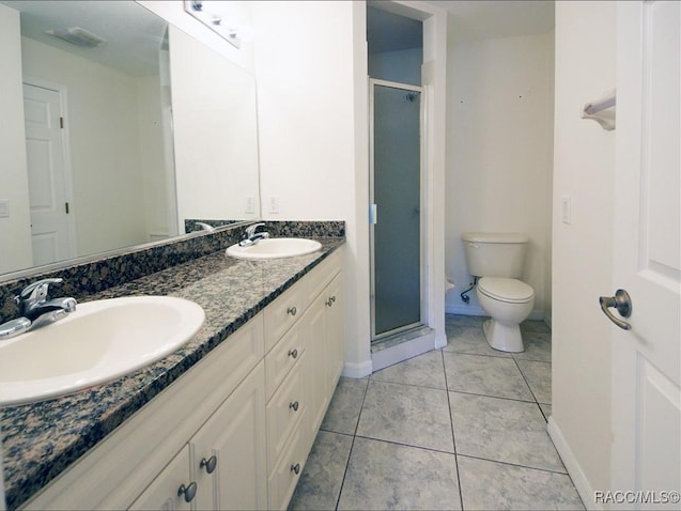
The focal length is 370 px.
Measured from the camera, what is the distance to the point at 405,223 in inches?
103

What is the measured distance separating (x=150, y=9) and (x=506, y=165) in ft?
9.04

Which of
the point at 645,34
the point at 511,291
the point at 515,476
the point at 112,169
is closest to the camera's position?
the point at 645,34

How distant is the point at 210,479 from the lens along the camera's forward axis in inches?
29.6

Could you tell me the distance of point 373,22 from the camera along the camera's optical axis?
2.72 metres

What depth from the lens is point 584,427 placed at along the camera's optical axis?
134 centimetres

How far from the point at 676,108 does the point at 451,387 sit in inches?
72.0

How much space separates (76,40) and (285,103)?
120cm

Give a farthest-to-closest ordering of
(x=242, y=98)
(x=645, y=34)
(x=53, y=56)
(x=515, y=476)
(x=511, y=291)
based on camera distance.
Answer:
(x=511, y=291) > (x=242, y=98) > (x=515, y=476) > (x=53, y=56) > (x=645, y=34)

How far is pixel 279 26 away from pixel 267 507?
7.58 feet

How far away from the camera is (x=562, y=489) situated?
1.40m

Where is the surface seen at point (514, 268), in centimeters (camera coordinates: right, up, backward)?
(140, -11, -295)

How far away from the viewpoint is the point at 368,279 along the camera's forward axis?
2.26m

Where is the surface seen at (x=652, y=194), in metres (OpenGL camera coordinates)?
(0.59, 0.12, -0.69)

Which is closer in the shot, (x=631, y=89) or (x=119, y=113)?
(x=631, y=89)

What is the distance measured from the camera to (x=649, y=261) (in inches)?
28.0

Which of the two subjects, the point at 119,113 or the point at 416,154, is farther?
the point at 416,154

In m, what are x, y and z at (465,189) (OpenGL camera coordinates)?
(1.10, 0.58, -3.24)

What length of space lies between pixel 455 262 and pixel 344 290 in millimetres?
1533

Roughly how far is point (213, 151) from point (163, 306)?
1.15 meters

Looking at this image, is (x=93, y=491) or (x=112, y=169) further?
(x=112, y=169)

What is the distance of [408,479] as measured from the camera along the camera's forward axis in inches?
58.0

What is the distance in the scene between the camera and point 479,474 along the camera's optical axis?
149 centimetres
